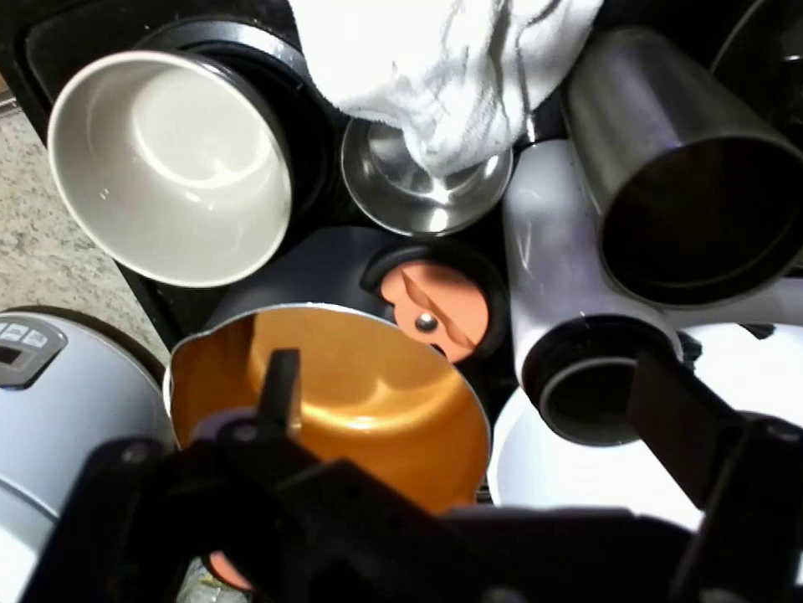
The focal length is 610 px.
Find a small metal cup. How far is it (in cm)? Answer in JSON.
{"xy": [703, 181], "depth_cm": 25.2}
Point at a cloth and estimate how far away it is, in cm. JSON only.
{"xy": [442, 68], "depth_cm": 31.5}
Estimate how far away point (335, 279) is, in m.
0.384
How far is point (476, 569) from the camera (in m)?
0.073
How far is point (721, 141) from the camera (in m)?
0.236
